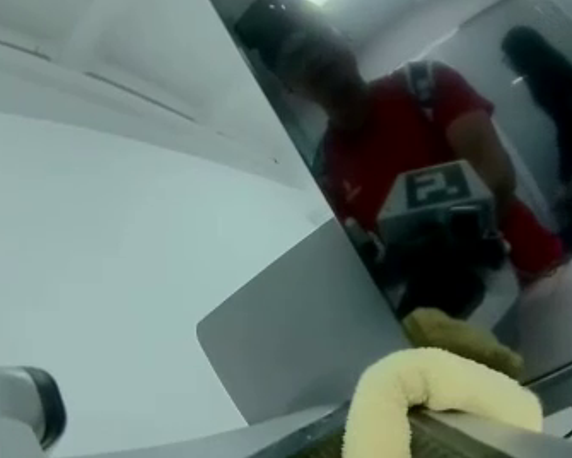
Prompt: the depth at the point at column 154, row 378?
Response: Approximately 0.92m

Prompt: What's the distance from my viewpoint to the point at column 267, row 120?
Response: Approximately 3.46m

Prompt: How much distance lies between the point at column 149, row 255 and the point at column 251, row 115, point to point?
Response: Approximately 2.51m

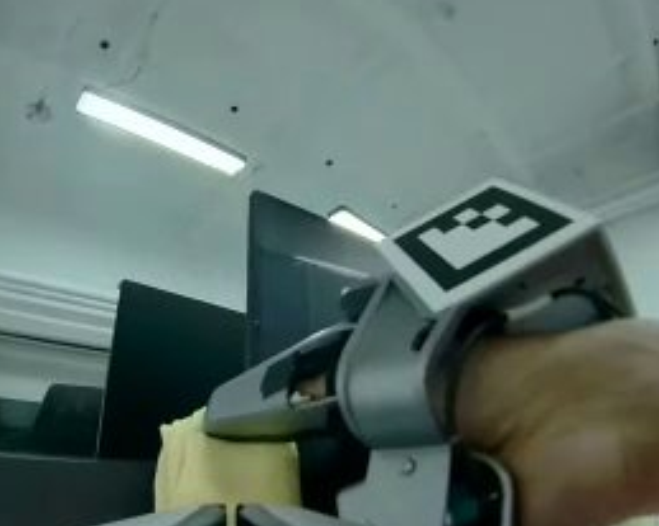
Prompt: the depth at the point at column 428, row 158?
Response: Approximately 3.79m

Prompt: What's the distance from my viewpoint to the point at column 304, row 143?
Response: Approximately 3.43m

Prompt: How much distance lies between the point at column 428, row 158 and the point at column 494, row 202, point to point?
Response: Approximately 3.87m

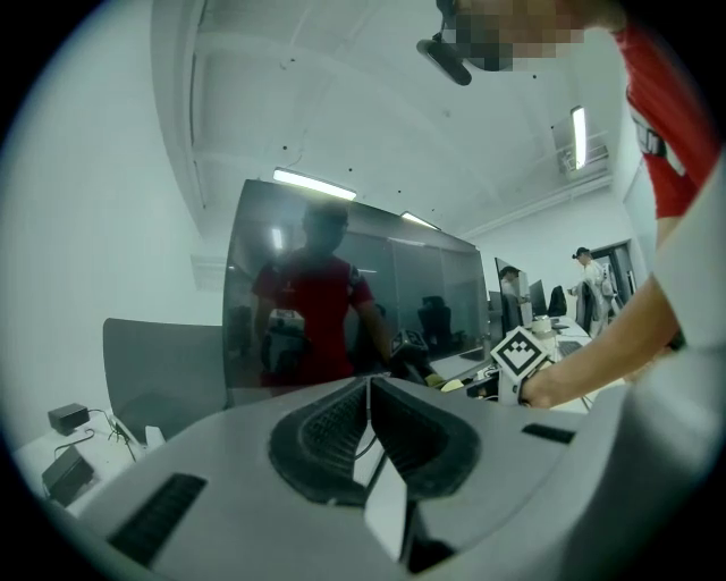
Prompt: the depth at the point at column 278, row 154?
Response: Approximately 2.04m

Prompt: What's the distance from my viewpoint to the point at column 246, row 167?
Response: Approximately 2.07m

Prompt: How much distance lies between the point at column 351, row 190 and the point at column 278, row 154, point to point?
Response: Approximately 1.28m

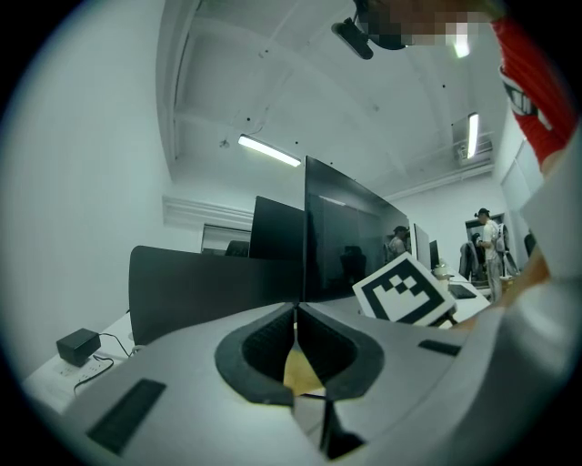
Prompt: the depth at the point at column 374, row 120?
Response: Approximately 1.94m

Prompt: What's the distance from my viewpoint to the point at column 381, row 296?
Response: Approximately 0.11m

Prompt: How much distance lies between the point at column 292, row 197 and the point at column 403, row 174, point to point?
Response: Approximately 3.45m

